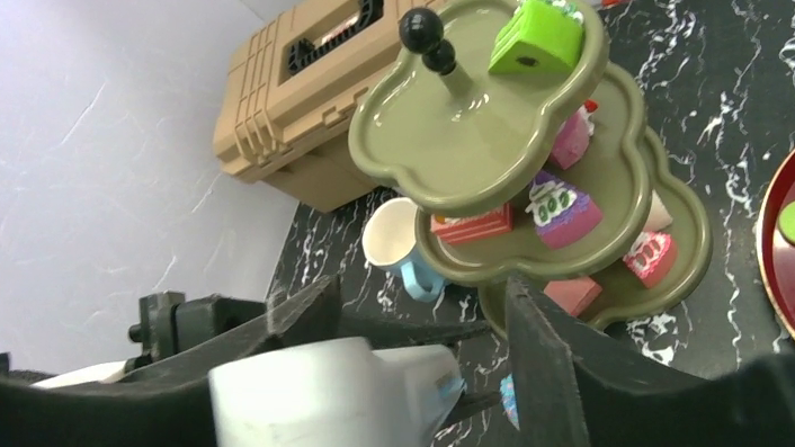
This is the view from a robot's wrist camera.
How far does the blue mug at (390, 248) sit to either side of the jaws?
5.0 cm left

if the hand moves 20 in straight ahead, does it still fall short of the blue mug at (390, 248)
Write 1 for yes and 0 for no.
0

